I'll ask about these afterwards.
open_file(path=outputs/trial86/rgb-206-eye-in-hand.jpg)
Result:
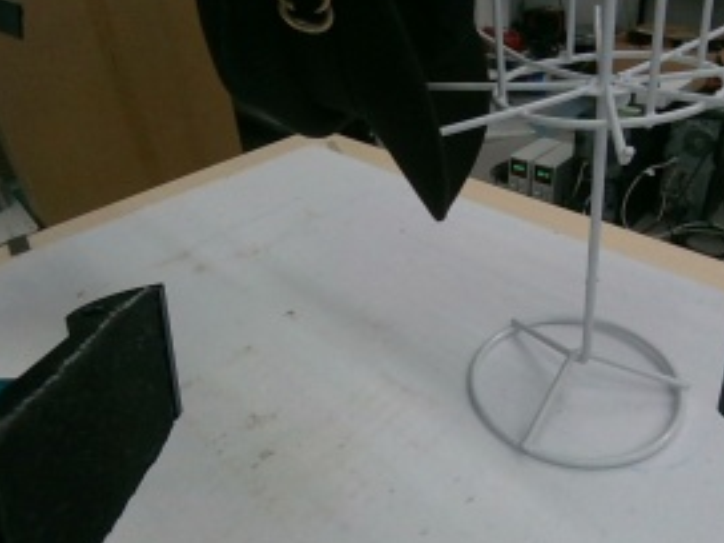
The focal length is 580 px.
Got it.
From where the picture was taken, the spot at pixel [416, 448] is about 13.7 inches away.
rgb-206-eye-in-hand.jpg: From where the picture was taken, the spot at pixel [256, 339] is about 18.0 inches away.
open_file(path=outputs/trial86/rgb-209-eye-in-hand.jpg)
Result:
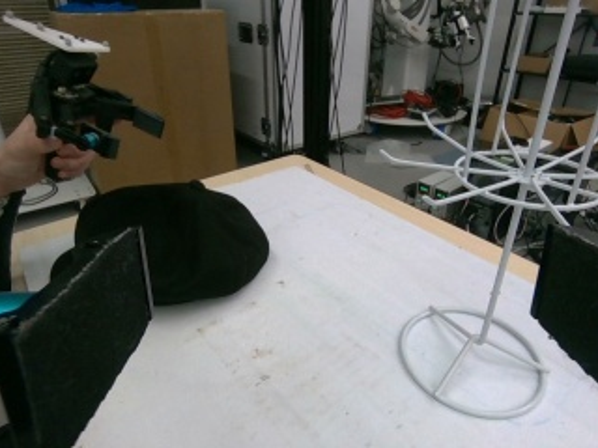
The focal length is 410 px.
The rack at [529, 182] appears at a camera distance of 11.2 inches.
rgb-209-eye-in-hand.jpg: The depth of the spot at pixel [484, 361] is 15.7 inches.
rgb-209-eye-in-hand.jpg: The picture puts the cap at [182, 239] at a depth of 18.2 inches.
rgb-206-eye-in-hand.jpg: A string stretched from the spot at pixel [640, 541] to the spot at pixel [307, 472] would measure 7.2 inches.
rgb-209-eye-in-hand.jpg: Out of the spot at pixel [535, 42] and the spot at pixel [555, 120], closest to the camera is the spot at pixel [555, 120].
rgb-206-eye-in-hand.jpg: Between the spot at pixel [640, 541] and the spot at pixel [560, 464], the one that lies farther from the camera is the spot at pixel [560, 464].
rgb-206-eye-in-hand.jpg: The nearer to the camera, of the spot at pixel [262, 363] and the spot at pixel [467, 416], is the spot at pixel [467, 416].
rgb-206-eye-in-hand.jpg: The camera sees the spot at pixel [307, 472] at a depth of 13.5 inches.
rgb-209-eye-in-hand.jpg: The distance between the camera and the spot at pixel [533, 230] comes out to 71.0 inches.
